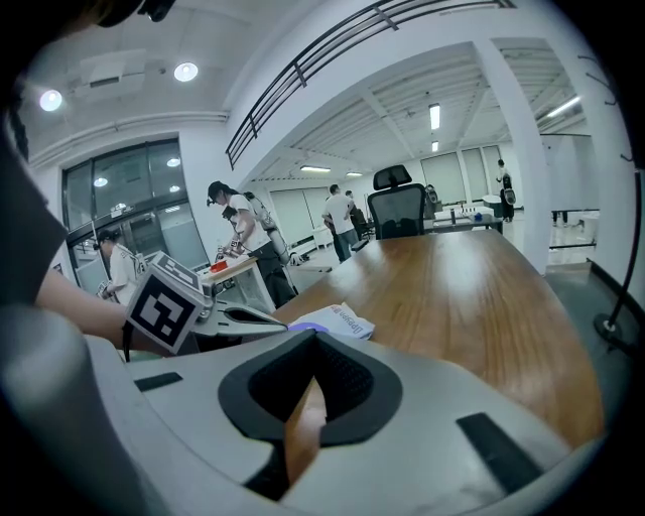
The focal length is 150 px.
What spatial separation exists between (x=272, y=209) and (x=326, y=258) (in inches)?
97.41

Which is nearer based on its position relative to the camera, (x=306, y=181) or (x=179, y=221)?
(x=179, y=221)

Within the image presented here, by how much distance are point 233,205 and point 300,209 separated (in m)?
4.816

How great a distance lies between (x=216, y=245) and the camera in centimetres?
371.8

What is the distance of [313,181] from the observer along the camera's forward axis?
5992 millimetres

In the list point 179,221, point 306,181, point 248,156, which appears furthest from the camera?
point 306,181

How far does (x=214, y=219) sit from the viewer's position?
11.919 feet

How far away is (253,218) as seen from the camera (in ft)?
4.328

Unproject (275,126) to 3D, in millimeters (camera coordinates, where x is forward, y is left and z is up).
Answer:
(2056, 719, 2212)

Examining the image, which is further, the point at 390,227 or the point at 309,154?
the point at 309,154

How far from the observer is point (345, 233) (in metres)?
2.974

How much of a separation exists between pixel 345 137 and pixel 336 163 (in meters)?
1.619

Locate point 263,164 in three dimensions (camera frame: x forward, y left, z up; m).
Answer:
(2.877, 1.174, 1.991)

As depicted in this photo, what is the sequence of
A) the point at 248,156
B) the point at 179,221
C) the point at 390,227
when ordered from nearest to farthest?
1. the point at 390,227
2. the point at 248,156
3. the point at 179,221

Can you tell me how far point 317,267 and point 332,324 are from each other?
3452 millimetres

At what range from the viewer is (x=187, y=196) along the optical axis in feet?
10.444

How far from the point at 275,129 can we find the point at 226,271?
96.77 inches

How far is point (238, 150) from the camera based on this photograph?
3276mm

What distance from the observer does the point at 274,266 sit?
58.06 inches

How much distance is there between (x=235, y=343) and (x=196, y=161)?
16.932ft

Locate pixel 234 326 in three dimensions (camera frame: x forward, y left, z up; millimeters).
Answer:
(164, 103, -84)

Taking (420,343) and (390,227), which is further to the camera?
(390,227)

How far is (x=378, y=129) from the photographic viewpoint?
267.9 cm
